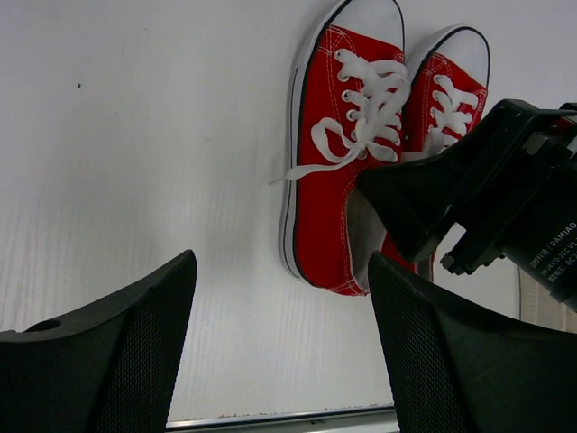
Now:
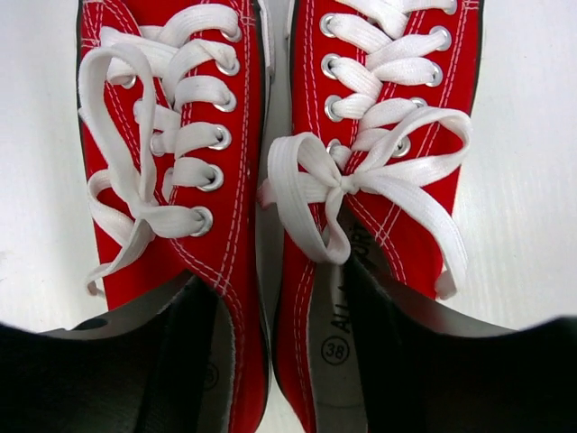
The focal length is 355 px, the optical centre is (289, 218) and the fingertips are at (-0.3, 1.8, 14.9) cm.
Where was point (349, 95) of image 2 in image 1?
[436, 127]
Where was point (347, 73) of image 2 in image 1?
[438, 117]
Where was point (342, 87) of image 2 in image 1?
[435, 122]
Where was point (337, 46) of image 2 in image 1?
[437, 104]
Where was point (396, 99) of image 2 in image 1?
[450, 136]
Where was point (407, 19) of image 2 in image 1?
[460, 104]
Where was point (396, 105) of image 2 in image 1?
[450, 138]
